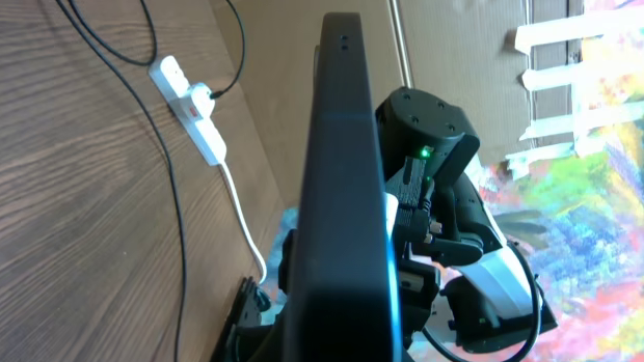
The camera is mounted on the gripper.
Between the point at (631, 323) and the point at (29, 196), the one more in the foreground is the point at (29, 196).
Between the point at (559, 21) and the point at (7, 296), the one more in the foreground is the point at (7, 296).
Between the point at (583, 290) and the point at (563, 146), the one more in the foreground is the point at (563, 146).
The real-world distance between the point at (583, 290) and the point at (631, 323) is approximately 234 mm.
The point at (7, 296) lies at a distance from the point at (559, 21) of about 1092 mm.
